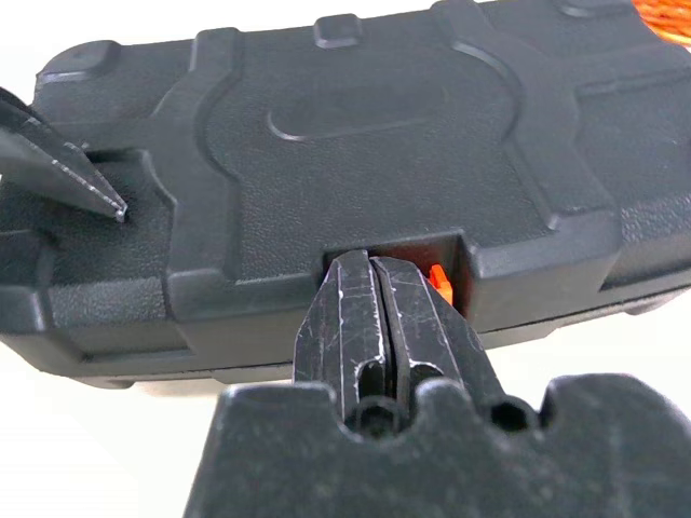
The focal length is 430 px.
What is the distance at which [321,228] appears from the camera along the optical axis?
0.106 metres

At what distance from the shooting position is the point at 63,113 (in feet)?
0.461

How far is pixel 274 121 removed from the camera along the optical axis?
0.130m

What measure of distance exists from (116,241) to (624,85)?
0.155m

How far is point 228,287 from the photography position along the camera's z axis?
0.100 meters

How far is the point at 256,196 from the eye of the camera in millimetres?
113

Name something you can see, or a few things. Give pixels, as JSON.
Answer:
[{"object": "small orange latch", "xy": [436, 282]}]

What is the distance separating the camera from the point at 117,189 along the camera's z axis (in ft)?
0.387

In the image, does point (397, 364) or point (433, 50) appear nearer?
point (397, 364)

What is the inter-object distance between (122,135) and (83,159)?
26 mm

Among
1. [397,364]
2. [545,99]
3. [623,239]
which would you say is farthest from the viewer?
[545,99]

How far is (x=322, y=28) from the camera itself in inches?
6.24

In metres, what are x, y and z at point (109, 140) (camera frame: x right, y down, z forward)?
(-0.069, -0.034, 0.127)

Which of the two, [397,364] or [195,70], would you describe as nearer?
[397,364]

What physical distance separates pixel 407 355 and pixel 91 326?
0.081 metres

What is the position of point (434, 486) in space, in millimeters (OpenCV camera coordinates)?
(9, 22, 41)

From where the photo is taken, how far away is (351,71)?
0.144 meters

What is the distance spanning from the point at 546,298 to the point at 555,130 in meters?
0.048
